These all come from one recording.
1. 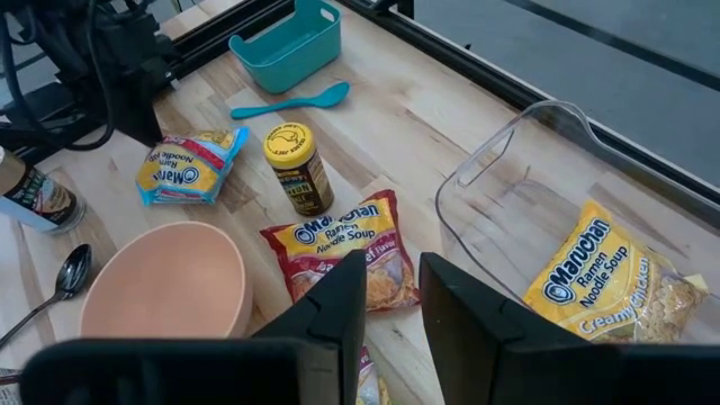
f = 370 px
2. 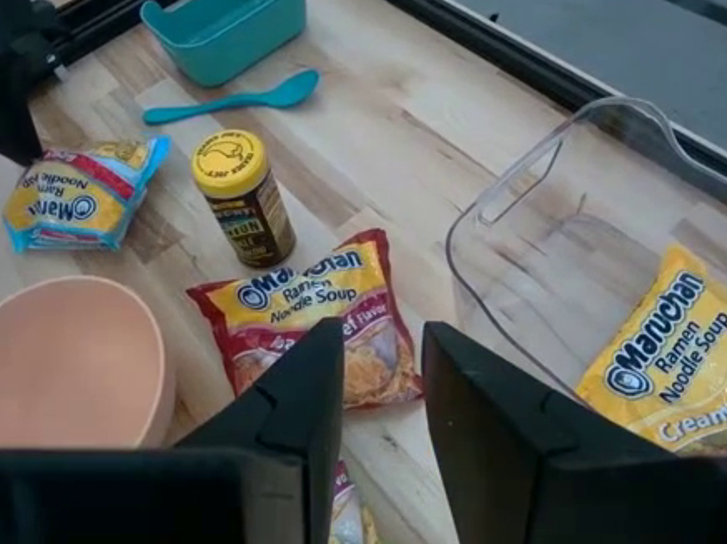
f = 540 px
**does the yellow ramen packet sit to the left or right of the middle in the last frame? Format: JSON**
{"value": "right"}

